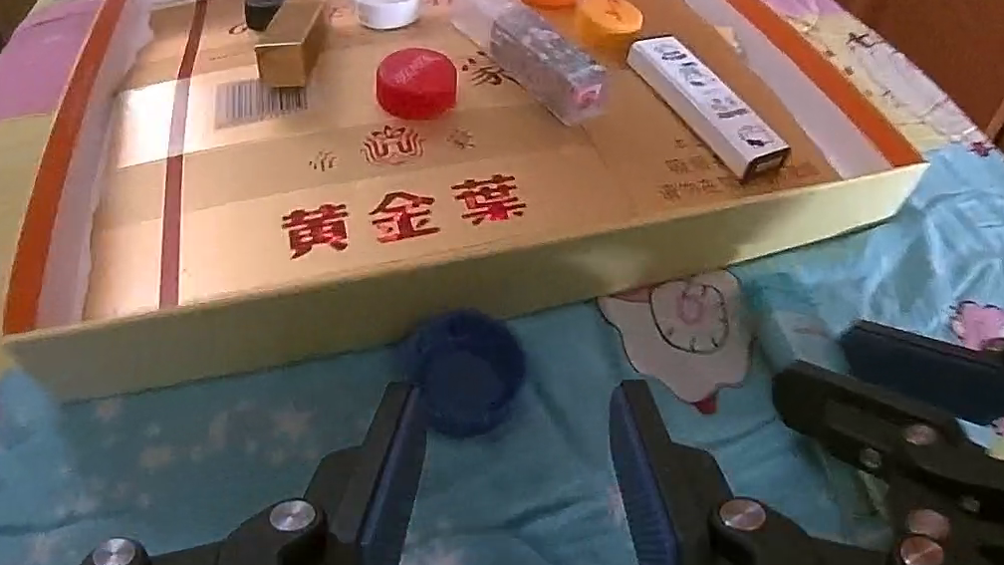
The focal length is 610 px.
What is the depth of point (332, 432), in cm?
14.0
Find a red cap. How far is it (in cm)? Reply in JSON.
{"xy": [416, 83], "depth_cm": 20.9}
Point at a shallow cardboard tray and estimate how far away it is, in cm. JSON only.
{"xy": [395, 288], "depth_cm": 14.0}
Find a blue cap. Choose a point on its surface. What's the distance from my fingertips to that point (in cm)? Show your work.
Where the fingertips would meet: pixel (520, 400), depth ≈ 13.1 cm
Blue cap: pixel (464, 372), depth ≈ 14.9 cm
Forward = object depth - fingertip depth = 14.9 - 13.1 = 1.8 cm
Right of the fingertips ≈ -1.4 cm
Down from the fingertips ≈ -0.2 cm
Straight-line distance = √(forward² + right² + down²) = √(1.8² + (-1.4)² + (-0.2)²) = 2.3 cm
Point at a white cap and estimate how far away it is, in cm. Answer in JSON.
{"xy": [389, 5], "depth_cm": 24.7}
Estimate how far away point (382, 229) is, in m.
0.183
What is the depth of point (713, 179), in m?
0.218
